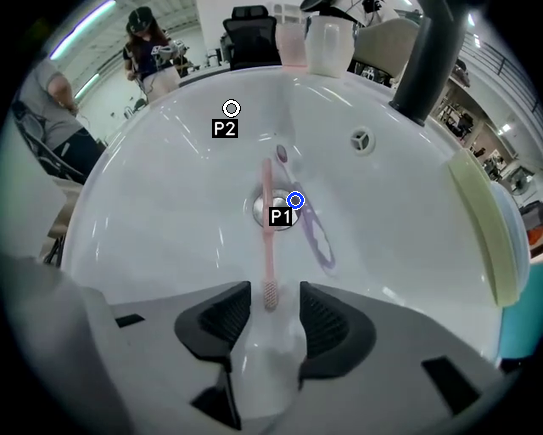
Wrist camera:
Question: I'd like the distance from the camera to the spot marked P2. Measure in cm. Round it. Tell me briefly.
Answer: 17 cm or so.

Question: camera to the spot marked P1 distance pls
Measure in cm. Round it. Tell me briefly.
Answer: Somewhere near 17 cm.

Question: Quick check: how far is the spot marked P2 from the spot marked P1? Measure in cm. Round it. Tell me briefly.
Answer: 19 cm

